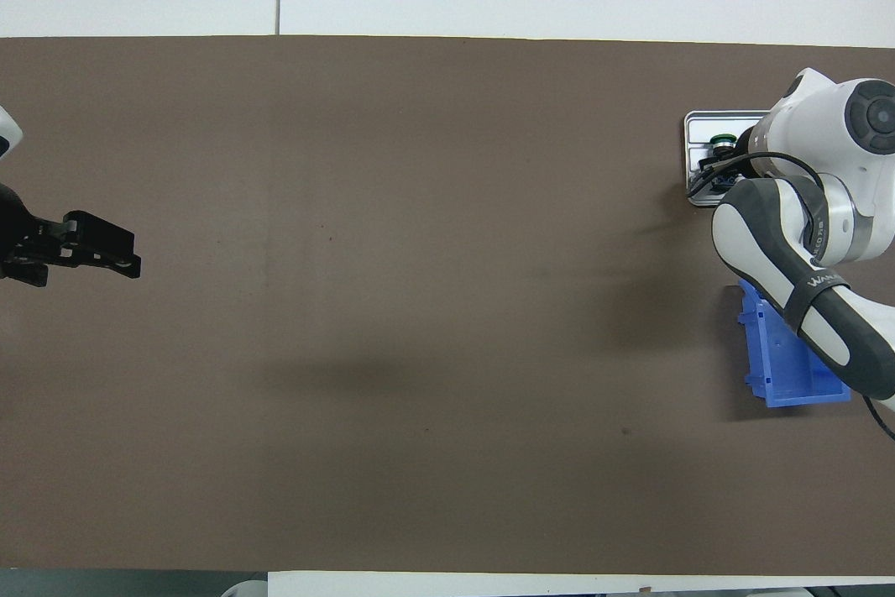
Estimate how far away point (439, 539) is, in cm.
81.7
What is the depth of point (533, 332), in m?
0.848
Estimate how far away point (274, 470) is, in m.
0.819
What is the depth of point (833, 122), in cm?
52.5
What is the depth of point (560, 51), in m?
0.883
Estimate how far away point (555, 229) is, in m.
0.866
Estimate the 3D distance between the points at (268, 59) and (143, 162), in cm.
24.5
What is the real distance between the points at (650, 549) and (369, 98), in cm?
78.6
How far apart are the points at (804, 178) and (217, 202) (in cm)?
79.0
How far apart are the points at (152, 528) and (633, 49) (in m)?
0.994
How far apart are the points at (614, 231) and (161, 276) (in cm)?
67.5
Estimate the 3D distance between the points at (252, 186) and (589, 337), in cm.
55.1
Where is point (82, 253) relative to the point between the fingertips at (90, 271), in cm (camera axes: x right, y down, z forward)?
4.1, -1.2, -6.2
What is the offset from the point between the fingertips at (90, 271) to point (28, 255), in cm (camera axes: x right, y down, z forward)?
1.9, -0.8, -9.1
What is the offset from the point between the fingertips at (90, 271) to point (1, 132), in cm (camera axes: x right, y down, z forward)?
7.0, -8.3, -17.1
